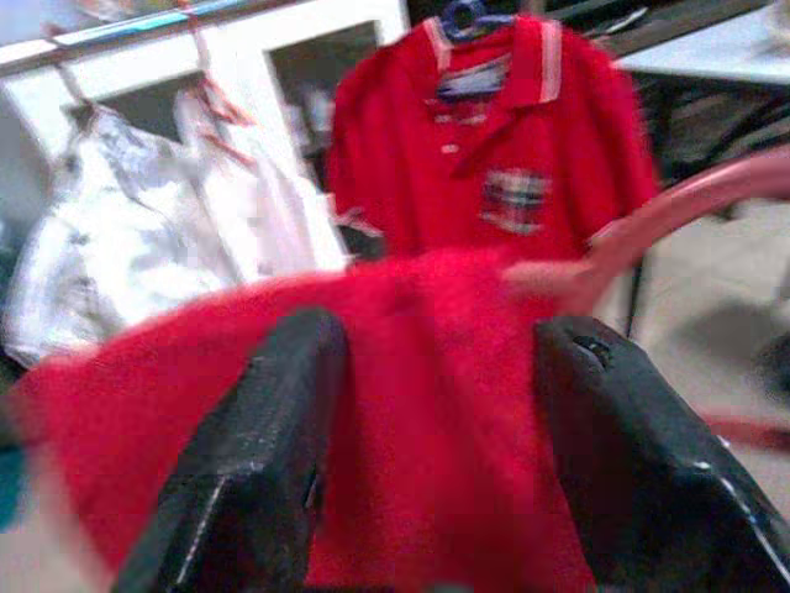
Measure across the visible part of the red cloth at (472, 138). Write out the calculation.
True size ≈ 40.5 cm
Endpoints: (333, 138), (643, 138)
Size in the image = 643 - 333 = 310 px
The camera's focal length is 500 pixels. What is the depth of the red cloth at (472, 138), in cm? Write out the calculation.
Distance = focal length * true size / size in the image = 500 * 40.5 / 310 = 65.3 cm
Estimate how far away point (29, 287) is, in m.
0.435
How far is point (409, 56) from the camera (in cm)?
62.3
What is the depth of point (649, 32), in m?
0.911
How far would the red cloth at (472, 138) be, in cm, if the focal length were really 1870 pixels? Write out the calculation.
Distance = focal length * true size / size in the image = 1870 * 40.5 / 310 = 244.3 cm
